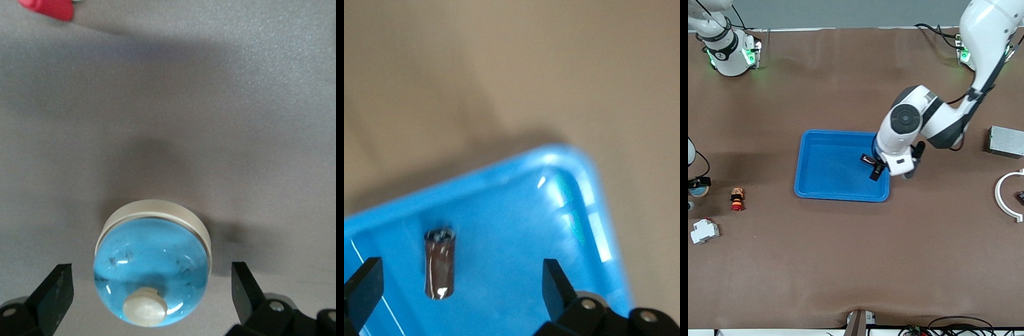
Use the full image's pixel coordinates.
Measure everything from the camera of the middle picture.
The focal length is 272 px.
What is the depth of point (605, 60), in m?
0.217
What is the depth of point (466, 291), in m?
0.277
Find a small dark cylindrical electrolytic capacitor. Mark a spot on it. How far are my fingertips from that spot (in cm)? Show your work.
Where the fingertips would meet: pixel (462, 273), depth ≈ 16.4 cm
Small dark cylindrical electrolytic capacitor: pixel (440, 264), depth ≈ 23.7 cm
Forward = object depth − fingertip depth = 23.7 − 16.4 = 7.3 cm
Right of the fingertips ≈ -2.4 cm
Down from the fingertips ≈ 1.9 cm
Total distance = √(forward² + right² + down²) = √(7.3² + (-2.4)² + 1.9²) = 7.9 cm
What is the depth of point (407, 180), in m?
0.251
